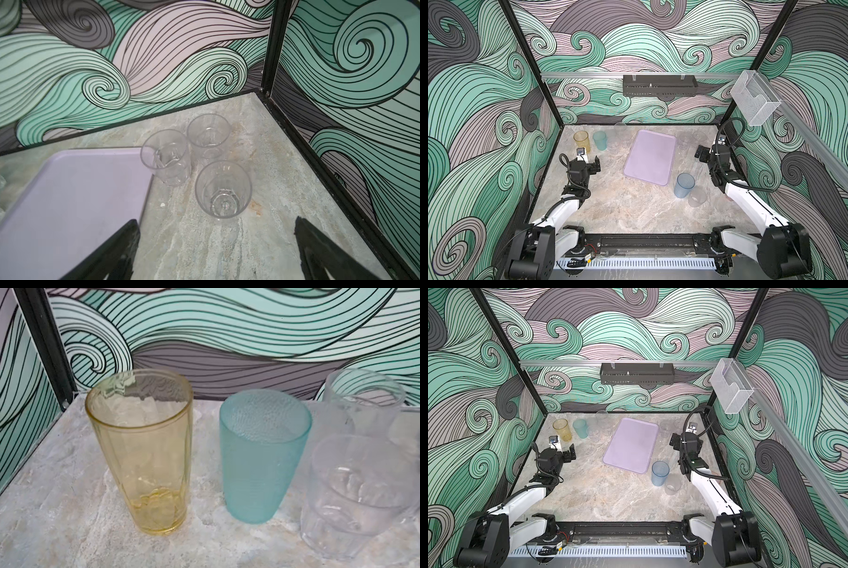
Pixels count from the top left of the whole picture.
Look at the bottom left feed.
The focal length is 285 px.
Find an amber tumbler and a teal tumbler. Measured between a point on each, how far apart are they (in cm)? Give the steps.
Amber tumbler: pixel (144, 453), depth ≈ 21.4 cm
Teal tumbler: pixel (260, 458), depth ≈ 23.4 cm
Gap in the image plane ≈ 9.1 cm
Depth gap = 23.4 − 21.4 = 2.0 cm
Distance = √(gap in the image plane² + depth gap²) = √(9.1² + 2.0²) = 9.3 cm
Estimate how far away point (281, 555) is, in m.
0.29
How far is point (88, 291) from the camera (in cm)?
43.2
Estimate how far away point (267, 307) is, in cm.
42.5
